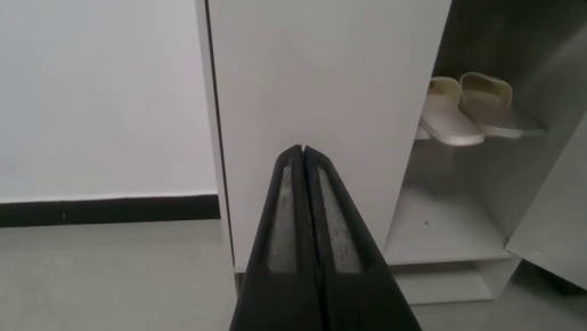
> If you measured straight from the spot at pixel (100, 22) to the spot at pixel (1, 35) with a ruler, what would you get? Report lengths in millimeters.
179
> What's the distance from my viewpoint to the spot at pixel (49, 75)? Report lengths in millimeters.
684
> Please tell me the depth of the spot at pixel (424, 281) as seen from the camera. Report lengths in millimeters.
802
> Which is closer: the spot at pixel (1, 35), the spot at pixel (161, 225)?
spot at pixel (1, 35)
